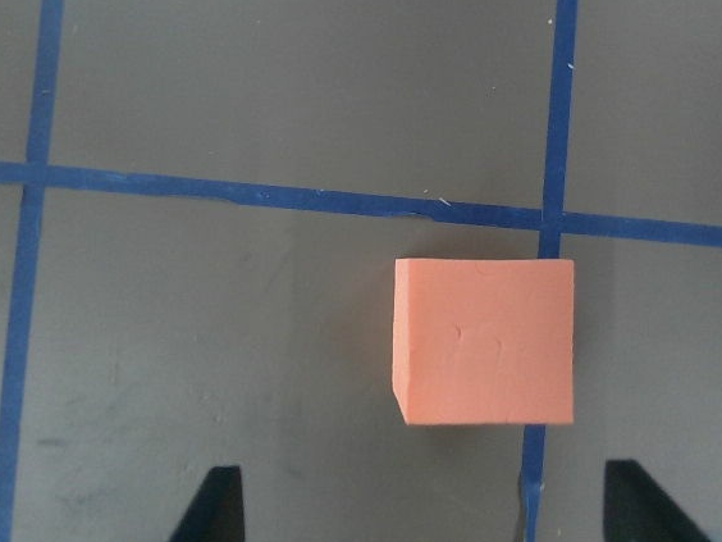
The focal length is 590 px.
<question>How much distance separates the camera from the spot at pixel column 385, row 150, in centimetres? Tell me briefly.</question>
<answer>The range from the camera to the spot at pixel column 385, row 150 is 26.8 cm.</answer>
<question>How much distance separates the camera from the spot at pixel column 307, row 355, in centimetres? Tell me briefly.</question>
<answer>The range from the camera to the spot at pixel column 307, row 355 is 26.9 cm.</answer>
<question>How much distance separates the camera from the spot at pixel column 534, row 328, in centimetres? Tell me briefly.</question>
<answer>The range from the camera to the spot at pixel column 534, row 328 is 20.9 cm.</answer>
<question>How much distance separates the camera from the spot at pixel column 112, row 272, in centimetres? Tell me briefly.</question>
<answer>The range from the camera to the spot at pixel column 112, row 272 is 26.8 cm.</answer>
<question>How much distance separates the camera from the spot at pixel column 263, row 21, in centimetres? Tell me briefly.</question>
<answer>The range from the camera to the spot at pixel column 263, row 21 is 26.8 cm.</answer>
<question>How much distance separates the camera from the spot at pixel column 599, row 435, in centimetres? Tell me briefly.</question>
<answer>The range from the camera to the spot at pixel column 599, row 435 is 27.1 cm.</answer>
